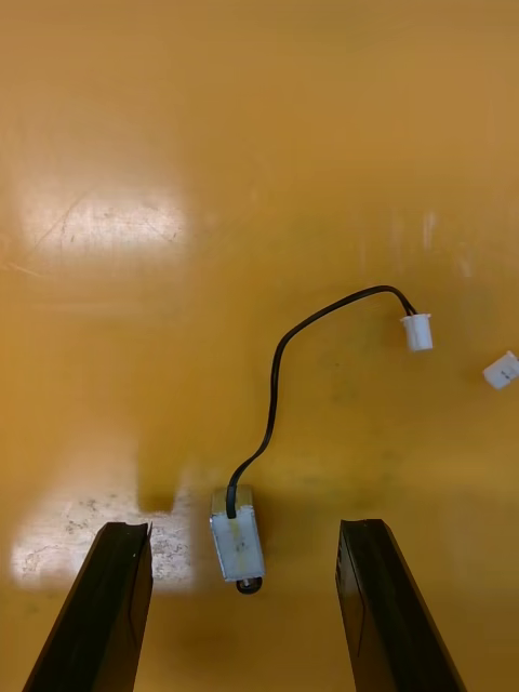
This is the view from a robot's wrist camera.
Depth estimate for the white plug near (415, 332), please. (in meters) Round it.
Around 0.10 metres

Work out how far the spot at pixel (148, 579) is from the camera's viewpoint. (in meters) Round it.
Around 0.10 metres

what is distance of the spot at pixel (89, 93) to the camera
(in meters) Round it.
Around 0.09 metres

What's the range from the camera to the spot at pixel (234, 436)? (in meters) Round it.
Around 0.11 metres

